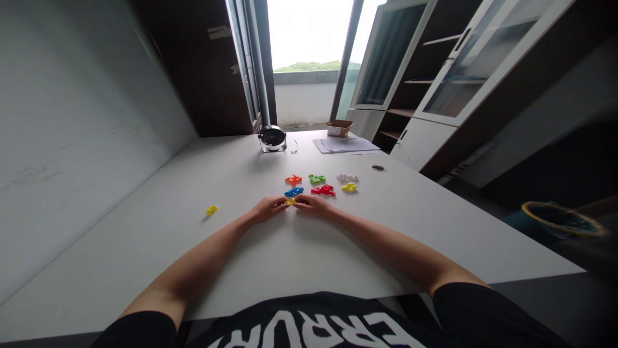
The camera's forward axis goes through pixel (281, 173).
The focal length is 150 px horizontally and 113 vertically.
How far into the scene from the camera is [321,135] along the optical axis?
1.079 m

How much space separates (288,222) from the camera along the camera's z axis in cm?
44.7

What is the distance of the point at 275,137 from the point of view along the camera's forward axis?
81.2cm

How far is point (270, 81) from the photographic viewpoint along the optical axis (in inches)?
67.04

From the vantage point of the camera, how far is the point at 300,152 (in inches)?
34.02

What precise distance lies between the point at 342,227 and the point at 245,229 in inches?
10.01

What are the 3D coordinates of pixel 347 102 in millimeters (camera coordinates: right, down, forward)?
(853, -1223, 1957)

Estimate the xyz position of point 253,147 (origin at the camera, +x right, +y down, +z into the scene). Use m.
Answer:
(-0.175, -0.206, 0.926)

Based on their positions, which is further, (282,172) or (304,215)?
(282,172)

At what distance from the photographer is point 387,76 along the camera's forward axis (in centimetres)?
158.1

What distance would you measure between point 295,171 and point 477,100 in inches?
58.64

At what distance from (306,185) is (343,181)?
0.155 meters

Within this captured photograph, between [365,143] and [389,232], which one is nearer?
[389,232]

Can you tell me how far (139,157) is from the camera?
0.659 metres

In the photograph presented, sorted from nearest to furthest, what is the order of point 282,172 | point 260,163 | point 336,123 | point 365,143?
1. point 282,172
2. point 260,163
3. point 365,143
4. point 336,123

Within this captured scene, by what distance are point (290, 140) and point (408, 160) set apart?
1.431 m

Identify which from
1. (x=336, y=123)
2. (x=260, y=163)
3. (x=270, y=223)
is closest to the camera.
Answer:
(x=270, y=223)

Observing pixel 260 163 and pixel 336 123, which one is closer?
pixel 260 163

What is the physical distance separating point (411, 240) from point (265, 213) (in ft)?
1.103

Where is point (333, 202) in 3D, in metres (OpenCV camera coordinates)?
(0.179, 0.134, 0.522)

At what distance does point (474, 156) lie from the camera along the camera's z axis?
1353mm

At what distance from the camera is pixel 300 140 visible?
1005 mm

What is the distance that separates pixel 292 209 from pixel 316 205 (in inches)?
3.71
